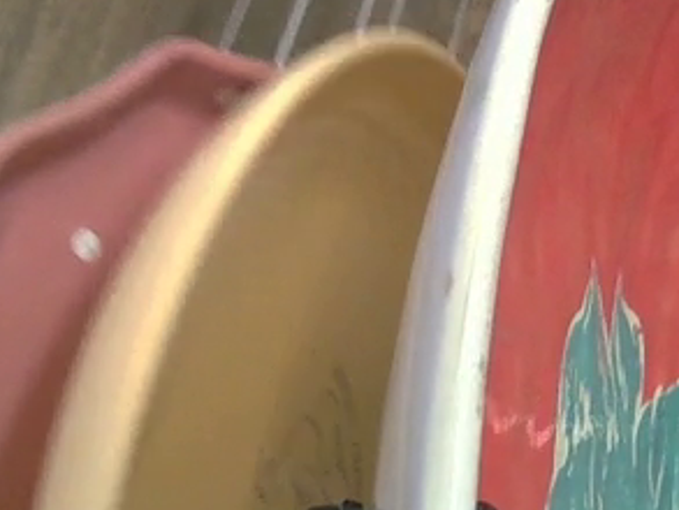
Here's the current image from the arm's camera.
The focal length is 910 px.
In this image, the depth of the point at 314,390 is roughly 19.5 centimeters.
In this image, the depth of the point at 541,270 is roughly 16.7 centimeters.
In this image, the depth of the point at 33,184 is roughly 17.1 centimeters.
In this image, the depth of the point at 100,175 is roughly 18.4 centimeters.
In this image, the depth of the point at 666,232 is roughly 20.9 centimeters.
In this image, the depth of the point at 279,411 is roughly 18.5 centimeters.
